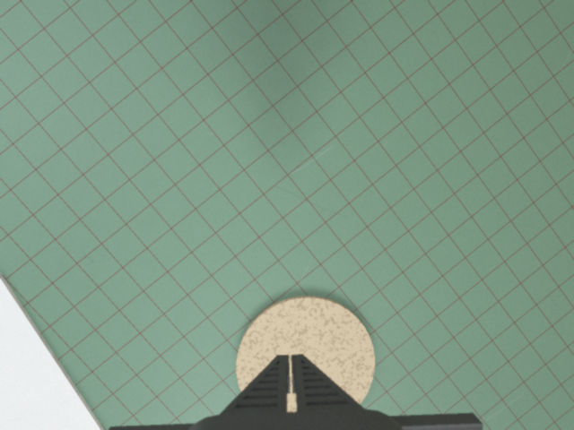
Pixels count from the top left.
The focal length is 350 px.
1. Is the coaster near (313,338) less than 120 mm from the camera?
No
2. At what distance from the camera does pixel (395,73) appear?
The camera is 222 mm from pixel (395,73).
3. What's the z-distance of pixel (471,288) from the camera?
Approximately 236 mm.
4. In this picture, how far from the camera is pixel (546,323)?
Estimated at 242 mm.
